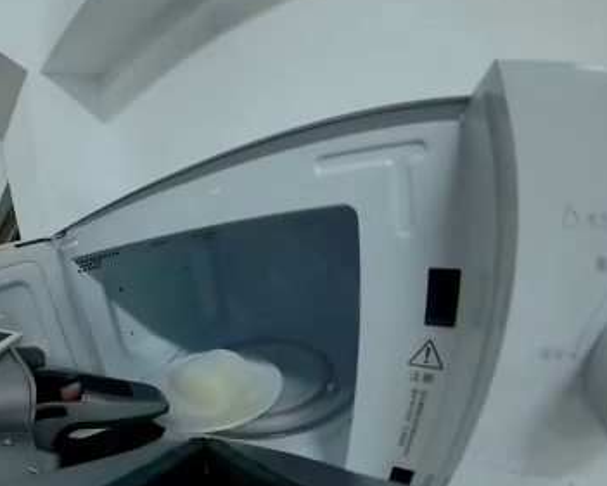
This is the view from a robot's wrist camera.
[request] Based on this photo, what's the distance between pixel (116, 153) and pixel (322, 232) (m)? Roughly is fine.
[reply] 0.54 m
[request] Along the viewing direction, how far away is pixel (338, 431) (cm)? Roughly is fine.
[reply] 18 cm
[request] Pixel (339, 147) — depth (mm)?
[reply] 101 mm
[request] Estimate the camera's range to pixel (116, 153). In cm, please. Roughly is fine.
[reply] 54 cm
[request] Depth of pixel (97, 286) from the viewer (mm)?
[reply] 226 mm
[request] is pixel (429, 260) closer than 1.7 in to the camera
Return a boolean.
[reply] false
